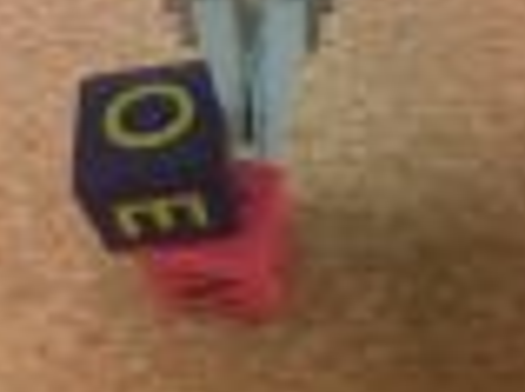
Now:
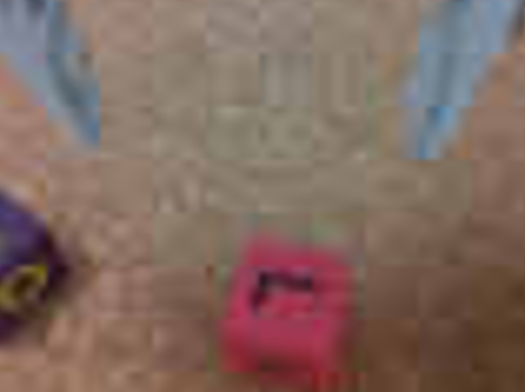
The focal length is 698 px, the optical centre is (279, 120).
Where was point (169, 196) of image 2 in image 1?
hidden
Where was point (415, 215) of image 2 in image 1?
[369, 131]
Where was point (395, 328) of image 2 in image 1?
[347, 248]
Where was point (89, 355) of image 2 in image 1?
[7, 295]
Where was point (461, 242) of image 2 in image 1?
[420, 155]
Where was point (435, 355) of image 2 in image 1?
[391, 272]
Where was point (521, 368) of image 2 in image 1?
[487, 280]
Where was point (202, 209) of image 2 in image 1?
hidden
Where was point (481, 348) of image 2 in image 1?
[442, 262]
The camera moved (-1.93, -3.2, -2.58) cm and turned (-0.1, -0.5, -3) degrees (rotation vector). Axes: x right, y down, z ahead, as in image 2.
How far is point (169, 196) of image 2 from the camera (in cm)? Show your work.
Same point in image 1: hidden, so can't triangulate
Depth by eye: about 28.1 cm
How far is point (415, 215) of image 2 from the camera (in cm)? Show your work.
Same point in image 1: (369, 131)
Lens distortion: small
With the camera's turn undone = (369, 131) rotated by (0.1, 0.5, 3) degrees = (375, 135)
Parallax in y = 135 - 215 = -80 px
Pixels from centre = 135 - 120 = 15 px
Depth = (focal length * move down - pixels from centre * move ahead) / parallax = (698 * (-3.2) - 15 * (-2.58)) / (-80) = (-2233.6 - (-38.7)) / (-80) = -2194.9 / (-80) = 27.4 cm
